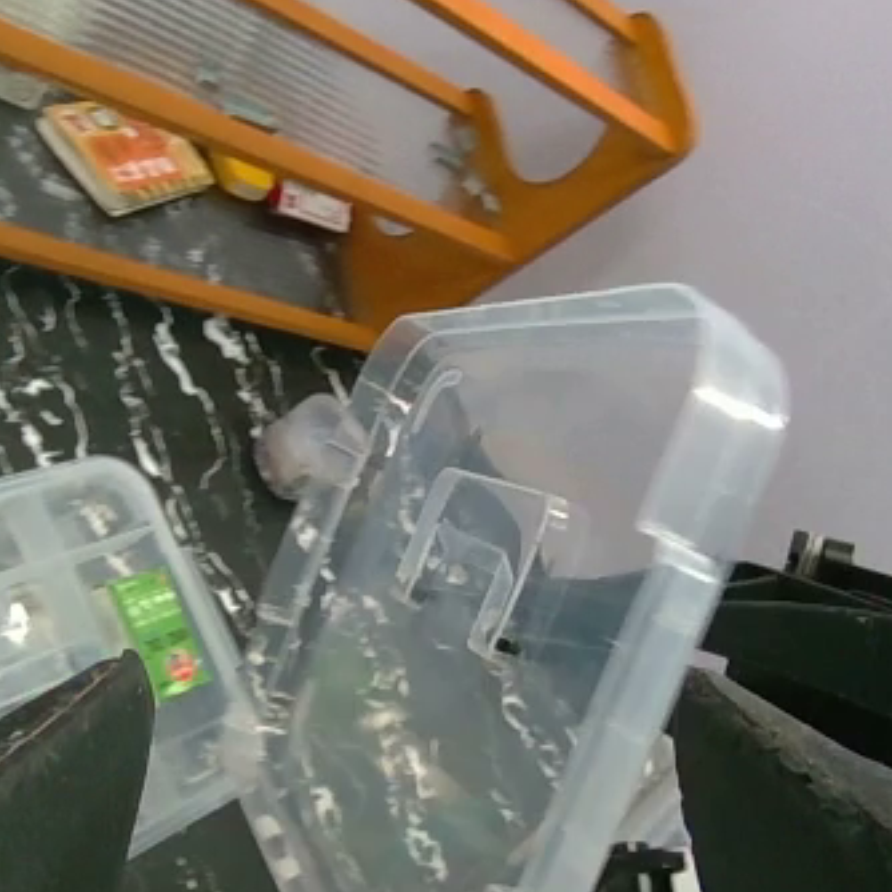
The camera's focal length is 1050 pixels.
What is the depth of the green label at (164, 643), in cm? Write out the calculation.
Actual span ~ 5.5 cm
Opposite edges: (136, 575), (184, 692)
Apparent span = sqrt((184 - 136)**2 + (692 - 575)**2) = 126 px
Distance = focal length * actual span / apparent span = 1050 * 5.5 / 126 = 45.8 cm
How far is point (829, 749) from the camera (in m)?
0.105
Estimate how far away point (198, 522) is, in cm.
65.7
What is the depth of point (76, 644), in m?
0.420
